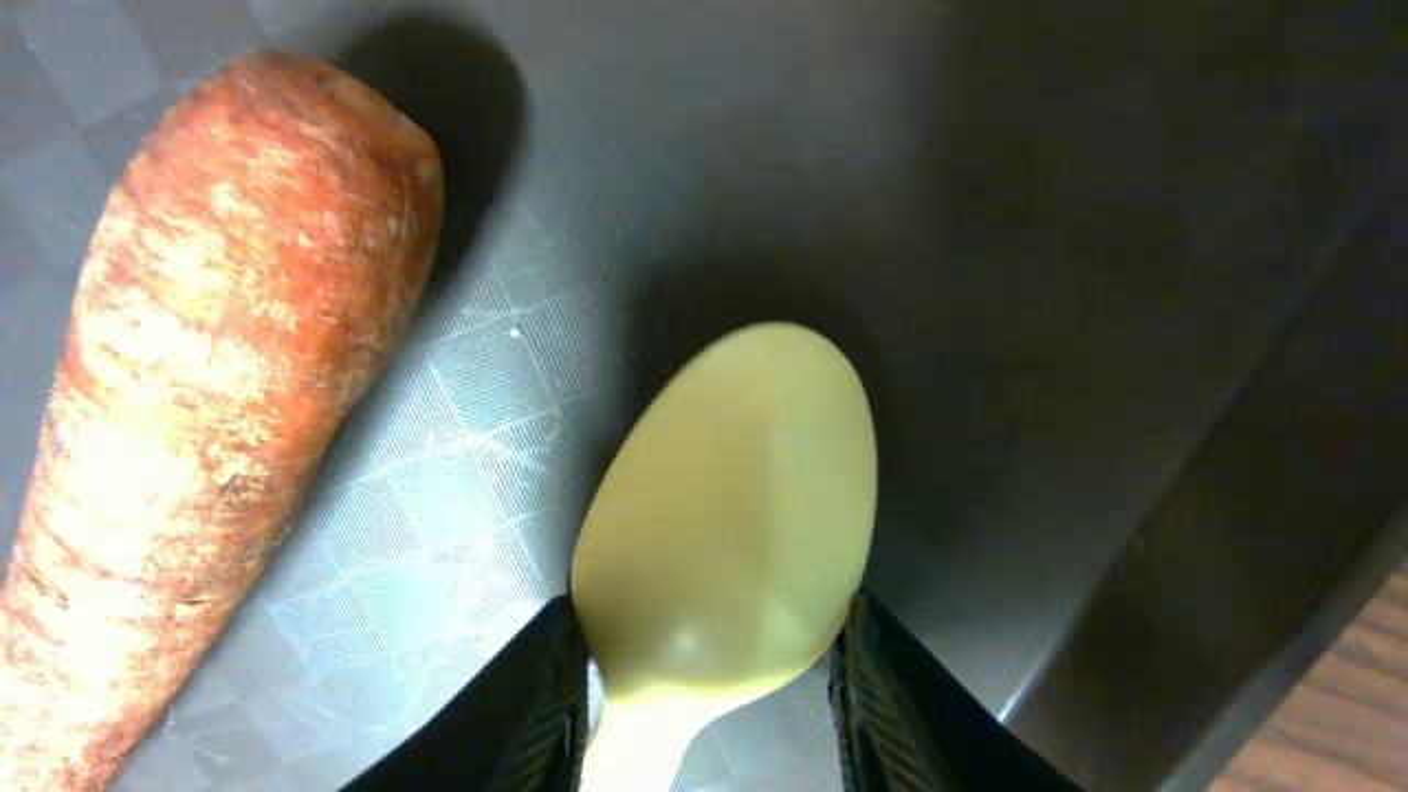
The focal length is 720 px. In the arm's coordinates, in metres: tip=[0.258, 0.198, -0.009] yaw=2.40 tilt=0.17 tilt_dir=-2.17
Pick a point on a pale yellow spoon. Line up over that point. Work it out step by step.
Pale yellow spoon: pixel (727, 507)
Where the gripper would land: (695, 654)
Error right in the image ≈ 0.004 m
Error up in the image ≈ 0.024 m
Image right, in the arm's axes = (cos(yaw), sin(yaw)) = (cos(2.40), sin(2.40)) = (-0.737, 0.675)
Image up, in the arm's axes = (-sin(yaw), cos(yaw)) = (-0.675, -0.737)
Move = error right × image right + error up × image up = 0.004 × (-0.737, 0.675) + 0.024 × (-0.675, -0.737) = (-0.019, -0.015) m
Target = tip + move = (0.258, 0.198) + (-0.019, -0.015) = (0.239, 0.183) m
Distance to move = √((-0.019)² + (-0.015)²) = 0.024 m
Lined up already (within 0.02 m)? 0.024 ≥ 0.02, so no
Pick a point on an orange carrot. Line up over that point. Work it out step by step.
Orange carrot: pixel (199, 377)
Where the gripper would land: (695, 654)
Error right in the image ≈ -0.042 m
Error up in the image ≈ 0.043 m
Image right, in the arm's axes = (cos(yaw), sin(yaw)) = (cos(2.40), sin(2.40)) = (-0.737, 0.675)
Image up, in the arm's axes = (-sin(yaw), cos(yaw)) = (-0.675, -0.737)
Move = error right × image right + error up × image up = -0.042 × (-0.737, 0.675) + 0.043 × (-0.675, -0.737) = (0.002, -0.060) m
Target = tip + move = (0.258, 0.198) + (0.002, -0.060) = (0.260, 0.138) m
Distance to move = √(0.002² + (-0.060)²) = 0.060 m
Lined up already (within 0.02 m)? 0.060 ≥ 0.02, so no
